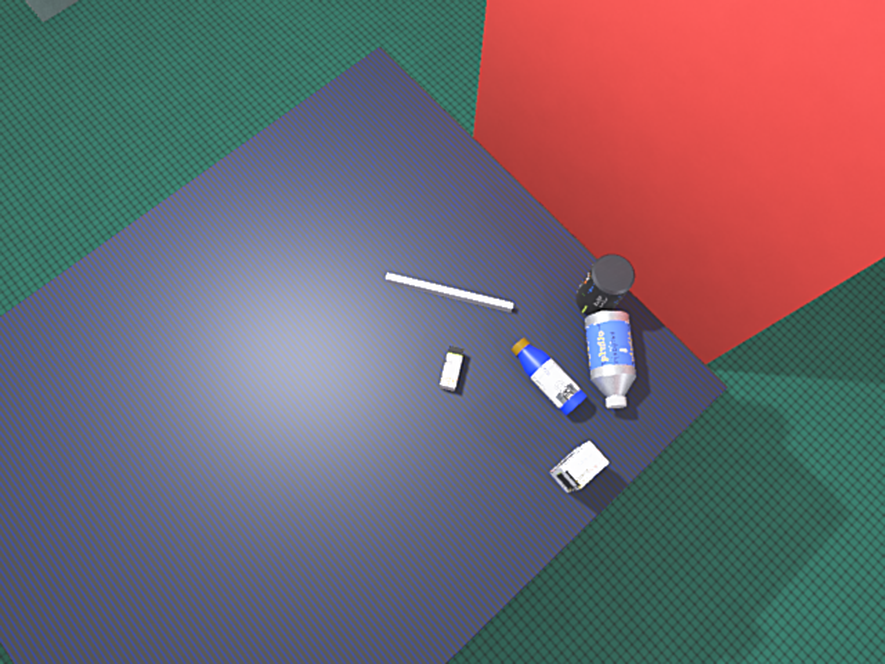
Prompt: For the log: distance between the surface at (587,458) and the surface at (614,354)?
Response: 0.17 m.

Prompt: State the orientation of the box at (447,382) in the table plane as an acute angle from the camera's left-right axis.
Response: 77°.

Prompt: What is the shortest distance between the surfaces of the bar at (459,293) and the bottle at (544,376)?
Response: 0.05 m.

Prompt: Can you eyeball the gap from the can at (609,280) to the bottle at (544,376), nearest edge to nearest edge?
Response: 0.10 m.

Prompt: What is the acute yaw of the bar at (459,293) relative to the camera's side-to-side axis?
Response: 14°.

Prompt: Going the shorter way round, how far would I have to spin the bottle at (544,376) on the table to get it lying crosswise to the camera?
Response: 49°.

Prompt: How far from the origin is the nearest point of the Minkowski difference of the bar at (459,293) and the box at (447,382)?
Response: 0.09 m.

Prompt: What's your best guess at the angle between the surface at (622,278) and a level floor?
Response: 1°.

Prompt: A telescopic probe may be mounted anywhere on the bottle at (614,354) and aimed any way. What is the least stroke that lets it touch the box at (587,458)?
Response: 0.08 m.

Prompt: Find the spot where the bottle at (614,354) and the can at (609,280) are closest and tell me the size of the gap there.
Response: 0.01 m.

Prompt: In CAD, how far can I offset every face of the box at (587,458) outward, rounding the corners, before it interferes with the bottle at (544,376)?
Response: 0.05 m.

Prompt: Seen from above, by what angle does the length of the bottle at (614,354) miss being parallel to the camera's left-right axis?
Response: 88°.

